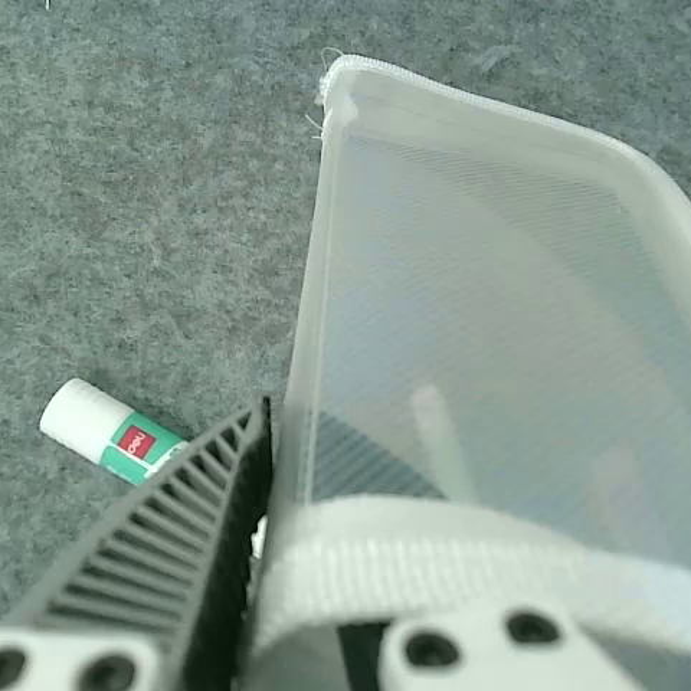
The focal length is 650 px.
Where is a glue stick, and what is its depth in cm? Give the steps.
Pixel: (104, 426)
Opposite edges: (94, 462), (127, 405)
Size in the image = sqrt((127 - 94)^2 + (462 - 405)^2) = 66 px
Physical size: about 1.9 cm
Distance = focal length * physical size / size in the image = 650 * 1.9 / 66 = 18.7 cm
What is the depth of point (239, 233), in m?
0.231
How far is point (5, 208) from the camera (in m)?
0.223
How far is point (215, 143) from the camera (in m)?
0.237
